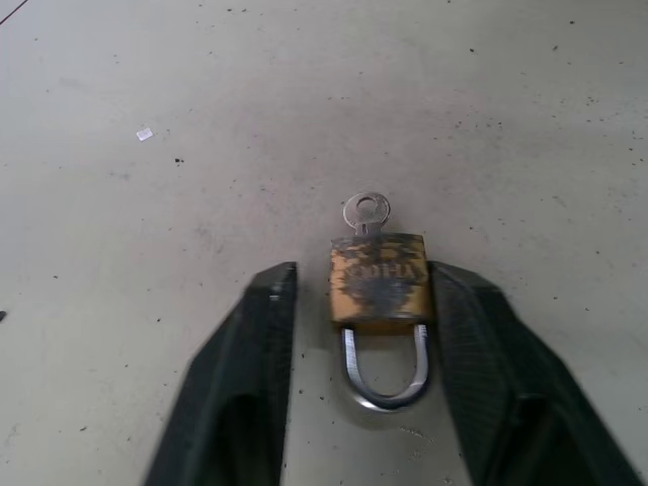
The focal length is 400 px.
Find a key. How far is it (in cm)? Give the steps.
Position in the image: (366, 214)
Edges: (343, 214), (389, 214)
Apparent span = 389 - 343 = 46 px
Real span ≈ 1.3 cm
Depth = focal length * real span / apparent span = 400 * 1.3 / 46 = 11.3 cm
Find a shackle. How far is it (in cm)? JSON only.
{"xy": [384, 370], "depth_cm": 9.1}
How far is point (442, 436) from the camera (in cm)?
8.2
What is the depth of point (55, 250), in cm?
11.3
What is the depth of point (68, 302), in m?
0.105
